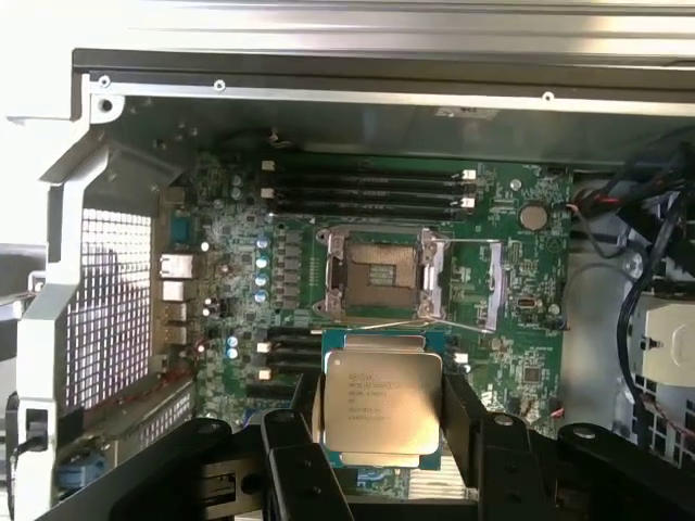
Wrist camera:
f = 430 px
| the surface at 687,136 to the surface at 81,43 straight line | 12.2 in. |
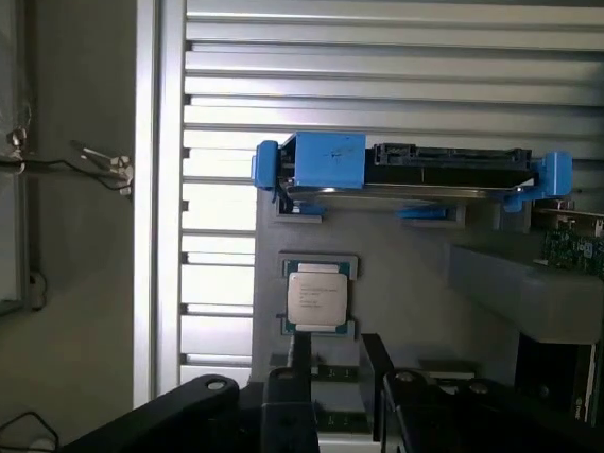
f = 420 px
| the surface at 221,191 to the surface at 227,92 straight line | 2.9 in. |
